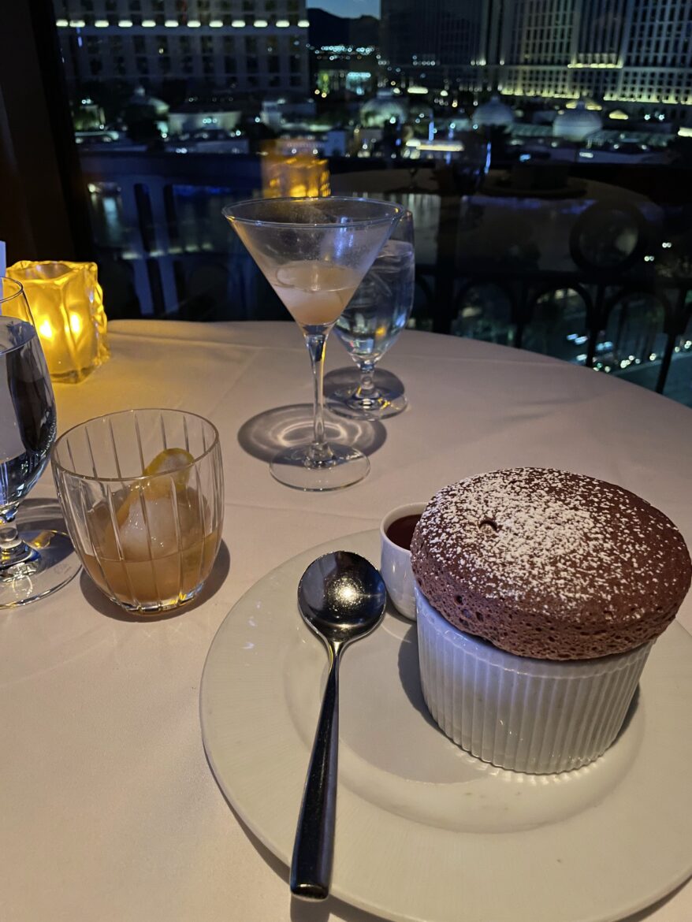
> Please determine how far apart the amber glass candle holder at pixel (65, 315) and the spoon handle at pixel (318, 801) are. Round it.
approx. 51 centimetres
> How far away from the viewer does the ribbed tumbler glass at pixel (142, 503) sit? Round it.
approx. 47 centimetres
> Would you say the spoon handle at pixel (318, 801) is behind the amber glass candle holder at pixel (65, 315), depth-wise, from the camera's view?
no
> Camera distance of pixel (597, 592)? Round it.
approx. 38 centimetres
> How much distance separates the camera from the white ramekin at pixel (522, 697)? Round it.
approx. 40 centimetres
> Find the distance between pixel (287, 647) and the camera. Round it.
approx. 46 centimetres
